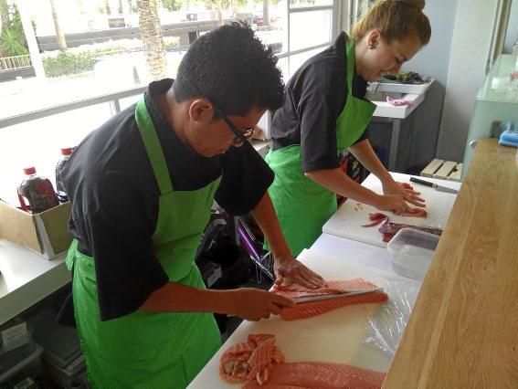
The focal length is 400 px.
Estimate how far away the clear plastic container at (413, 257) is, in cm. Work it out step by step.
Endpoints: (417, 229), (401, 276)
True size ≈ 16.4 cm
Apparent size = √((417 - 401)² + (276 - 229)²) = 50 px
Depth = focal length · true size / apparent size = 400 · 16.4 / 50 = 131.2 cm
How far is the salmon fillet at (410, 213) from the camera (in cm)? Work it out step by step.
Endpoints: (392, 211), (427, 214)
True size ≈ 14.0 cm
Apparent size = √((427 - 392)² + (214 - 211)²) = 35 px
Depth = focal length · true size / apparent size = 400 · 14.0 / 35 = 160.0 cm
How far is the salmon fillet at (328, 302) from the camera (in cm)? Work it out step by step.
Endpoints: (282, 309), (388, 298)
True size ≈ 30.2 cm
Apparent size = √((388 - 282)² + (309 - 298)²) = 107 px
Depth = focal length · true size / apparent size = 400 · 30.2 / 107 = 112.9 cm
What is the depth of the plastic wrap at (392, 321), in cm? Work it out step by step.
Endpoints: (404, 277), (377, 348)
True size ≈ 21.2 cm
Apparent size = √((404 - 377)² + (348 - 277)²) = 76 px
Depth = focal length · true size / apparent size = 400 · 21.2 / 76 = 111.6 cm
